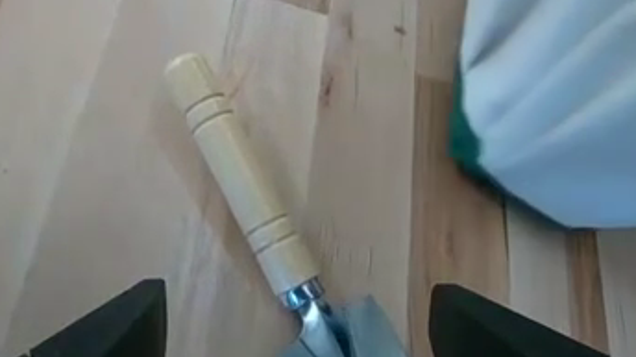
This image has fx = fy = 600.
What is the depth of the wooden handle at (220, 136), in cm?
21.6
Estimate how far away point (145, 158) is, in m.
0.226
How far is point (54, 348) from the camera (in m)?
0.078
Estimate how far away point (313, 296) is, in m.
0.206
